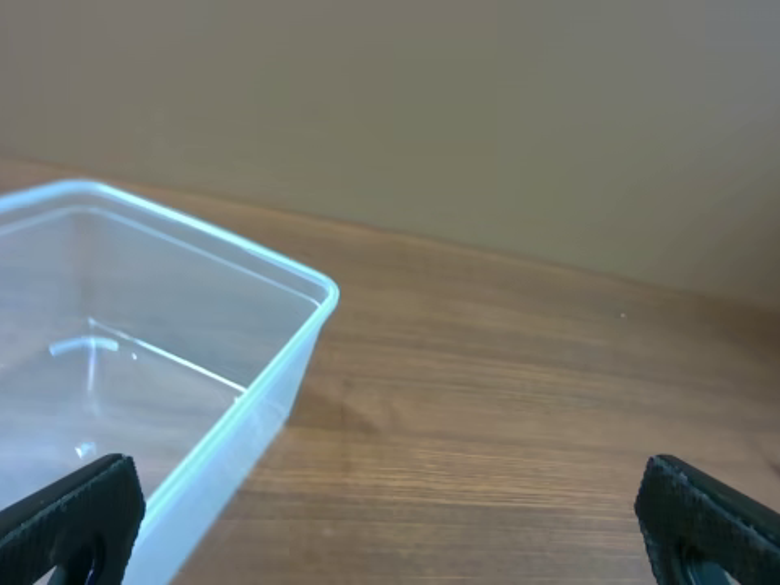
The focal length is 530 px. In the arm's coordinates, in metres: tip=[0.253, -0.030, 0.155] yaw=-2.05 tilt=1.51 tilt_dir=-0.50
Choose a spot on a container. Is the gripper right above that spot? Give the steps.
Container: at (98, 330)
Going straight down, the gripper lands: below the image
Offset right in the image: about -0.155 m
Offset up in the image: about 0.228 m
Image right, in the arm's axes = (cos(yaw), sin(yaw)) = (cos(-2.05), sin(-2.05)) = (-0.461, -0.887)
Image up, in the arm's axes = (-sin(yaw), cos(yaw)) = (0.887, -0.461)
Move = offset right * image right + offset up * image up = -0.155 * (-0.461, -0.887) + 0.228 * (0.887, -0.461) = (0.274, 0.032) m
Goal = tip + move = (0.253, -0.030) + (0.274, 0.032) = (0.527, 0.002) m
Length of the move = sqrt(0.274^2 + 0.032^2) = 0.276 m
Lined up (within 0.02 m)? 0.276 >= 0.02, so no
